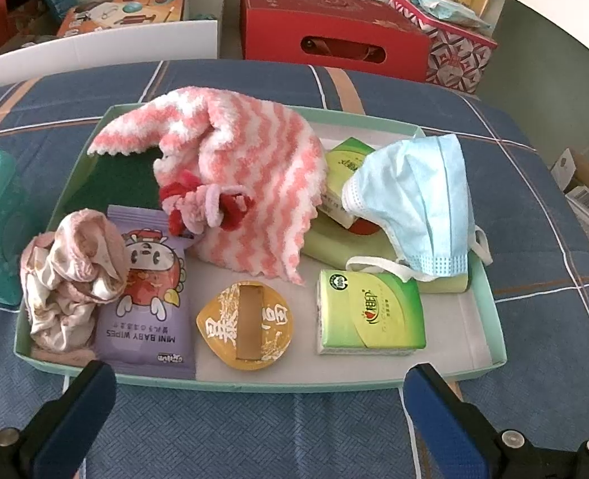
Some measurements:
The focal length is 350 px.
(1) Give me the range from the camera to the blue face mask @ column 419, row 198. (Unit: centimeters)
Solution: 19
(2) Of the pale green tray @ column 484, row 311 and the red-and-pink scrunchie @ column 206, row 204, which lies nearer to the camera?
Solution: red-and-pink scrunchie
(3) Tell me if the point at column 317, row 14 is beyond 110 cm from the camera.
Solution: No
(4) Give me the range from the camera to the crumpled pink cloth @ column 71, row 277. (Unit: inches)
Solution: 6
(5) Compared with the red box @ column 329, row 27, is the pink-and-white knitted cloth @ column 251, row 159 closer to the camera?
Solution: Yes
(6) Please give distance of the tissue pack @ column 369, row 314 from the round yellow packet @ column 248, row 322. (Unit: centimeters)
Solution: 7
